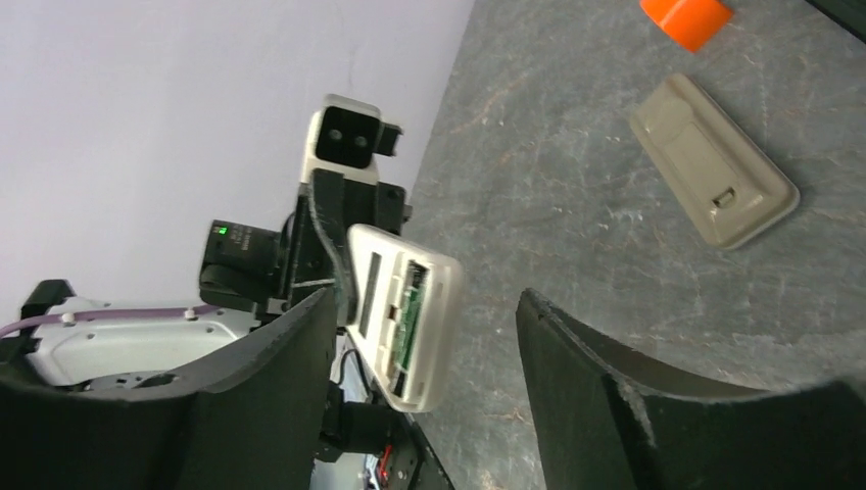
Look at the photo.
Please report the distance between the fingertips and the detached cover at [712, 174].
Roughly 20.3 cm.

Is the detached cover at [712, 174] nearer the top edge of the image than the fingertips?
Yes.

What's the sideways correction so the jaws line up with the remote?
0.8 cm to the left.

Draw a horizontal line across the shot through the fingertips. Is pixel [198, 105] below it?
No.

